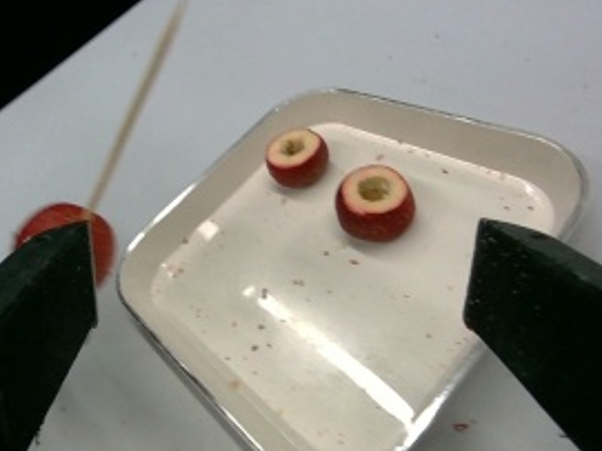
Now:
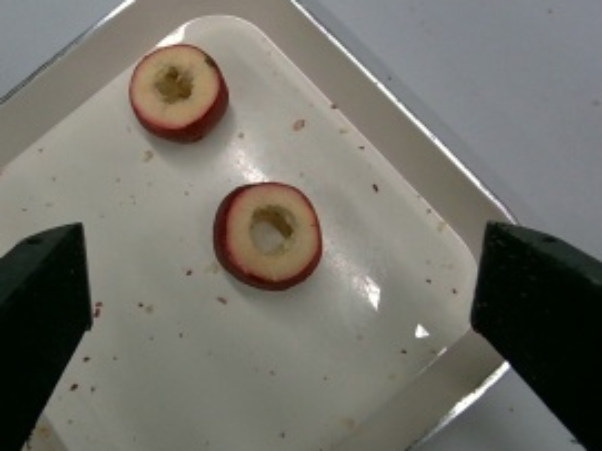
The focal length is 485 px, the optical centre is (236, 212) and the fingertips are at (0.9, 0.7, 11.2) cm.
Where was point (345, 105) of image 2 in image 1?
[406, 137]
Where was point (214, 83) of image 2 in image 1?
[316, 139]
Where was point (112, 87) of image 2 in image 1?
[253, 177]
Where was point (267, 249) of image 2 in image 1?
[373, 197]
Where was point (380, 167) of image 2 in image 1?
[445, 161]
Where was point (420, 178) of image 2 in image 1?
[476, 155]
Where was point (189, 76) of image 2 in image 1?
[301, 141]
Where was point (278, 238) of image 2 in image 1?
[379, 194]
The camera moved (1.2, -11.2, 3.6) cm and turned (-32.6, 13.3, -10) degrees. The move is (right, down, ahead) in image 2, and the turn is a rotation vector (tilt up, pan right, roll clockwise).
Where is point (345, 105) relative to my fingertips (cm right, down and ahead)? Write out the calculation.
Match in image 1: (406, 137)
Lens distortion: small
With the camera's turn undone = (406, 137) rotated by (32.6, -13.3, 10) degrees = (354, -164)
Parallax in y = -164 − 105 = -269 px
Pixels from centre = -164 − 212 = -376 px
Depth = (focal length × move down − pixels from centre × move ahead) / parallax = (485 × (-11.2) − (-376) × 3.6) / (-269) = (-5432 − (-1353.6)) / (-269) = -4078.4 / (-269) = 15.2 cm
Right of the camera = (x − centre x) × depth / focal length = (345 − 236) × 15.2 / 485 = 3.4 cm
Down from the camera = (y − centre y) × depth / focal length = (105 − 212) × 15.2 / 485 = -3.4 cm
Offset = (right, down, depth) − fingertips = (3.4, -3.4, 15.2) − (0.9, 0.7, 11.2) = (2.5, -4.1, 4.0) cm
If I closed now, would that point be between the fingertips? no
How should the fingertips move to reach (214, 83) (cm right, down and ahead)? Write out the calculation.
Match in image 1: (316, 139)
Lens distortion: small
With the camera's turn undone = (316, 139) rotated by (32.6, -13.3, 10) degrees = (251, -196)
Parallax in y = -196 − 83 = -279 px
Pixels from centre = -196 − 212 = -408 px
Depth = (focal length × move down − pixels from centre × move ahead) / parallax = (485 × (-11.2) − (-408) × 3.6) / (-279) = (-5432 − (-1468.8)) / (-279) = -3963.2 / (-279) = 14.2 cm
Right of the camera = (x − centre x) × depth / focal length = (214 − 236) × 14.2 / 485 = -0.6 cm
Down from the camera = (y − centre y) × depth / focal length = (83 − 212) × 14.2 / 485 = -3.8 cm
Offset = (right, down, depth) − fingertips = (-0.6, -3.8, 14.2) − (0.9, 0.7, 11.2) = (-1.5, -4.5, 3.0) cm
If I closed now, would that point be between the fingertips? no
